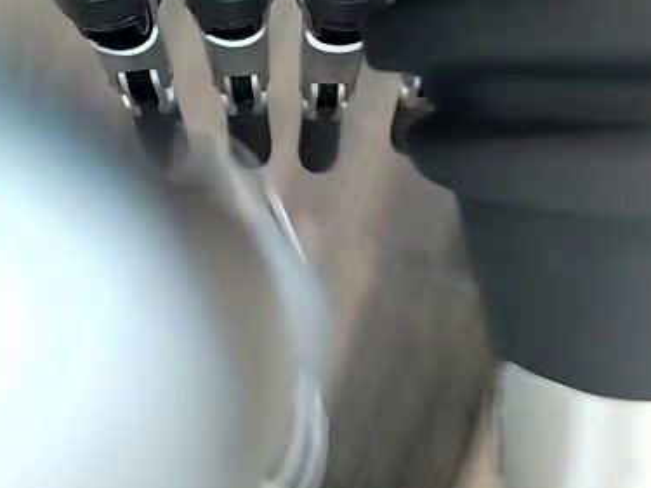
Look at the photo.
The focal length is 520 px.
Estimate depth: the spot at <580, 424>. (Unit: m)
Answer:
0.065 meters
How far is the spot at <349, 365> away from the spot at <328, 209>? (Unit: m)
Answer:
0.176 meters
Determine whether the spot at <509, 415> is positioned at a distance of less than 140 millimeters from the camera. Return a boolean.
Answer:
true
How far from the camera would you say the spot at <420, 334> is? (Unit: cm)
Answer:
59.7 centimeters
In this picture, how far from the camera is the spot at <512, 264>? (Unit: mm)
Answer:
64 millimeters
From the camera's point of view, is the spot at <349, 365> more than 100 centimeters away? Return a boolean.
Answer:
false
